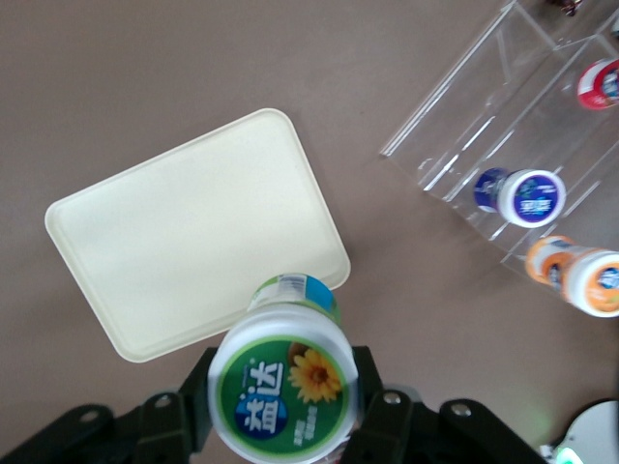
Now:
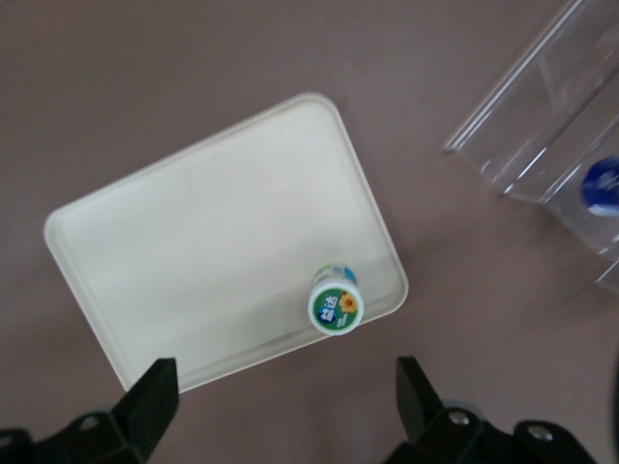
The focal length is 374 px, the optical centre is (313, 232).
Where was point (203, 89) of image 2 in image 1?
[179, 101]
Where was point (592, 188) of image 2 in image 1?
[479, 191]
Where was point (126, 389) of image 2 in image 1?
[118, 352]
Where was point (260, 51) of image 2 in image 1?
[227, 71]
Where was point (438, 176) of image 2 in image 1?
[374, 176]
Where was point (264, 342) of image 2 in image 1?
[233, 312]
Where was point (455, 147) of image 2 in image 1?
[387, 152]
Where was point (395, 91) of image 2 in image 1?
[339, 106]
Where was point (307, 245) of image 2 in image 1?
[267, 232]
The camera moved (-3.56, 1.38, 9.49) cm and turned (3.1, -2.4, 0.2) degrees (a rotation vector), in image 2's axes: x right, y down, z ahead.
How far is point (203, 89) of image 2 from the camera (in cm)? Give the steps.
Same point in image 1: (179, 101)
Lens distortion: small
Without the rotation = (179, 101) rotated by (-3.1, 2.4, -0.2) degrees = (198, 125)
Shift in y = 125 − 89 = 36 px
Pixels from centre = 125 − 232 = -107 px
Depth = (focal length × move down − pixels from centre × move ahead) / shift = (374 × 1.38 − (-107) × 9.49) / 36 = (516.12 − (-1015.43)) / 36 = 1531.55 / 36 = 42.5 cm
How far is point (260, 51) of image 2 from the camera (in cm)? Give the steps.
Same point in image 1: (227, 71)
Lens distortion: small
Without the rotation = (227, 71) rotated by (-3.1, 2.4, -0.2) degrees = (244, 96)
Shift in y = 96 − 51 = 45 px
Pixels from centre = 96 − 232 = -136 px
Depth = (focal length × move down − pixels from centre × move ahead) / shift = (374 × 1.38 − (-136) × 9.49) / 45 = (516.12 − (-1290.64)) / 45 = 1806.76 / 45 = 40.2 cm
